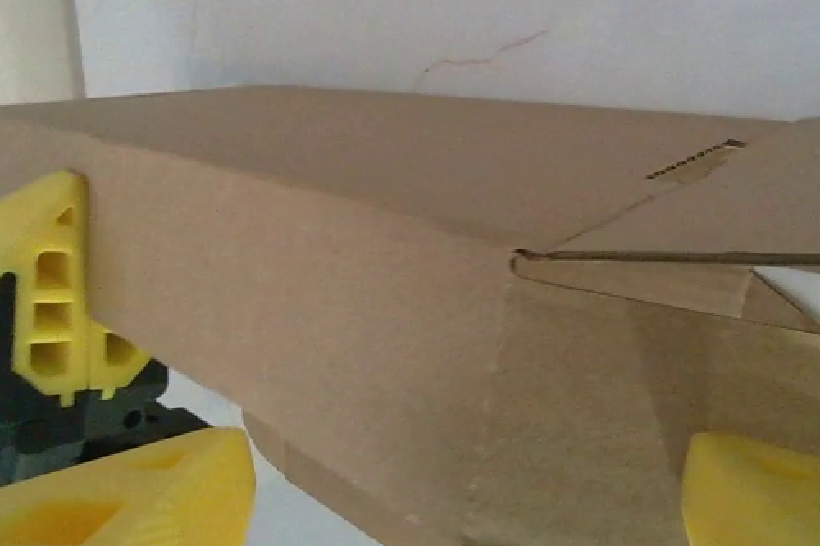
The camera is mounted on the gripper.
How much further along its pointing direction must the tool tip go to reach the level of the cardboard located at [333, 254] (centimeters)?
4.0 centimeters
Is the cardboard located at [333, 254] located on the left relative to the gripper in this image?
Yes
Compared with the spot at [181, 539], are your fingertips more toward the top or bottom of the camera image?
Top
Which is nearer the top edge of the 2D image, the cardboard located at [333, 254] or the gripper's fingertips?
The cardboard located at [333, 254]
